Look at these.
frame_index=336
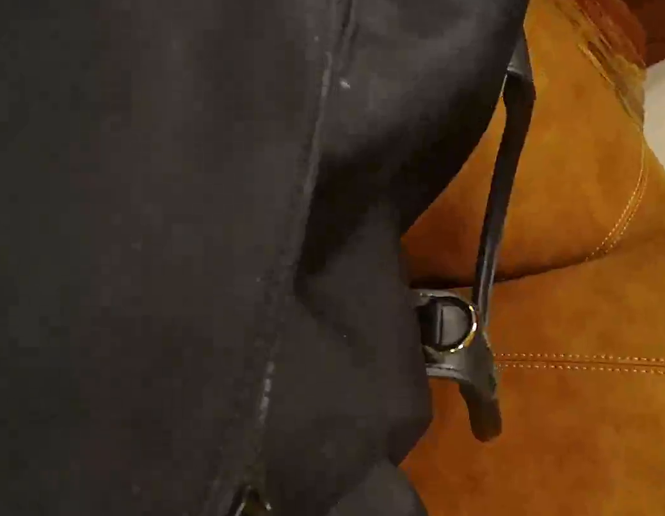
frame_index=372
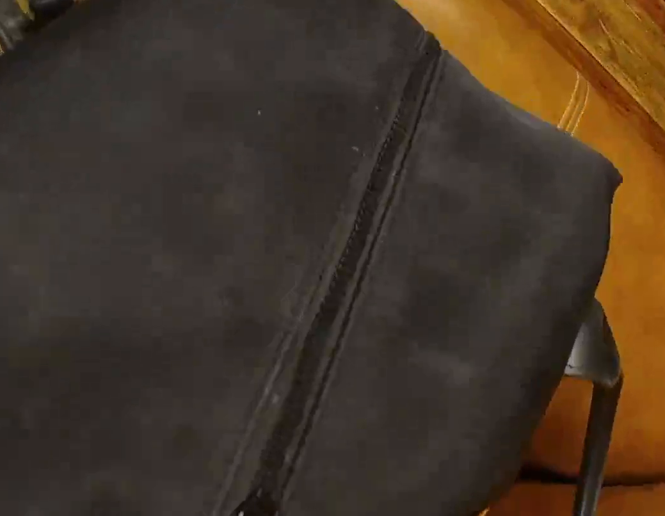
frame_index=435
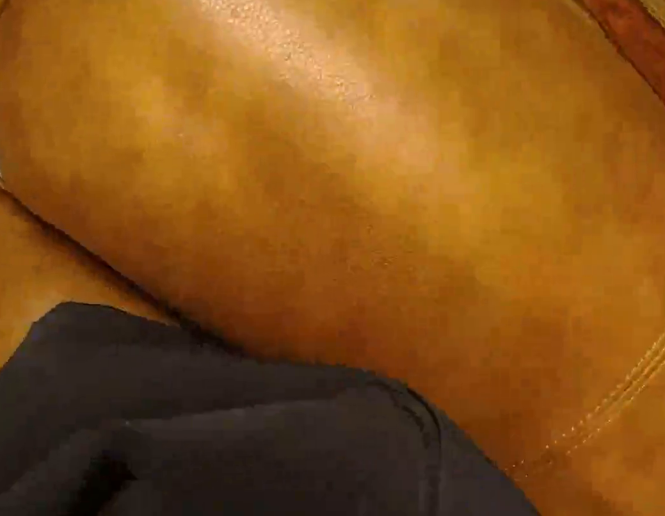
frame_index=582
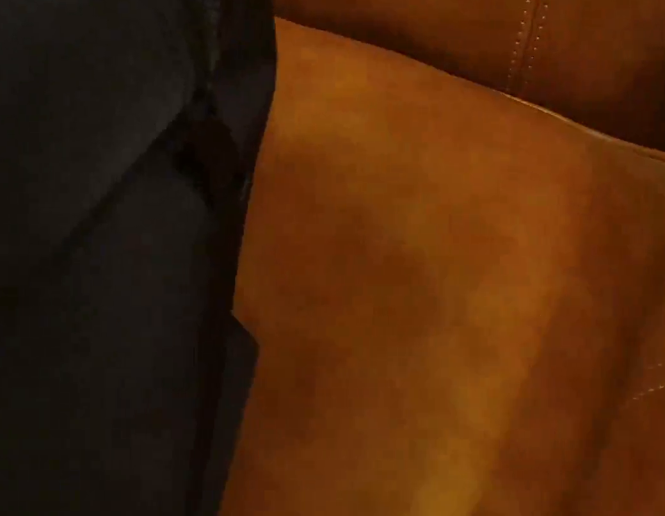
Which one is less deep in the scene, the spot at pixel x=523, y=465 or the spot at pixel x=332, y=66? spot at pixel x=523, y=465
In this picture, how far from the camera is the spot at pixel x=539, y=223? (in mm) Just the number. 316
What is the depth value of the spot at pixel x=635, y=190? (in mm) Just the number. 348
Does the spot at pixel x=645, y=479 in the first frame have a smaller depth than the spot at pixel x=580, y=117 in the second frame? Yep
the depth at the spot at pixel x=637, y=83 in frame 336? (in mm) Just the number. 1291
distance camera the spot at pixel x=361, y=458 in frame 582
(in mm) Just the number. 256
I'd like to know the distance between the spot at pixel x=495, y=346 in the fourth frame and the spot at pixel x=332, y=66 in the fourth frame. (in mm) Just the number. 186
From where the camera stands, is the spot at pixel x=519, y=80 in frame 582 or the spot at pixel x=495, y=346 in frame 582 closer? spot at pixel x=495, y=346 in frame 582
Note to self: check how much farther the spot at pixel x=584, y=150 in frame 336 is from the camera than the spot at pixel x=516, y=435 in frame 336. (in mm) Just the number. 116
